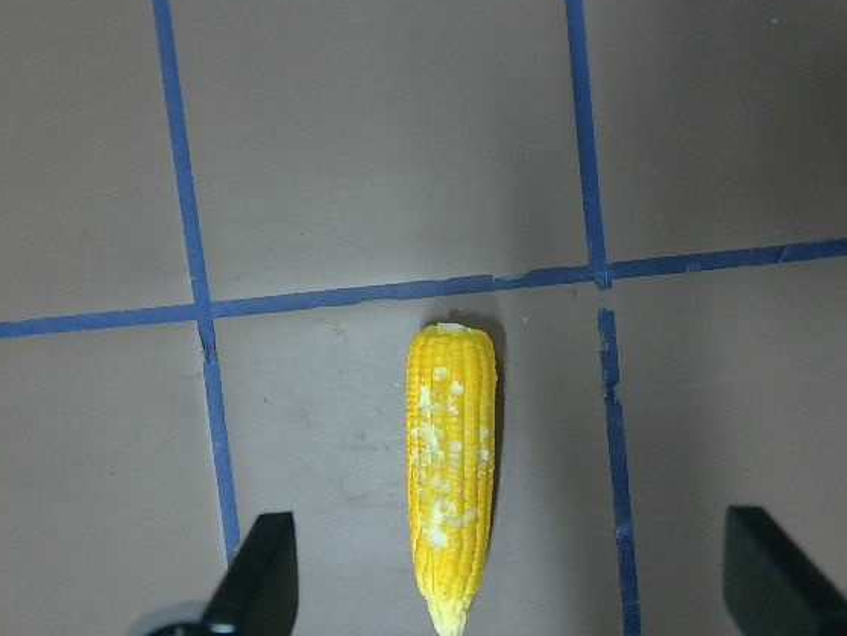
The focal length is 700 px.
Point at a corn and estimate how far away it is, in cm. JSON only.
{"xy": [451, 369], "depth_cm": 37.2}
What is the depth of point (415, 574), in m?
0.433
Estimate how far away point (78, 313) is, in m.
0.434
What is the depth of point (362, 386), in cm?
42.6
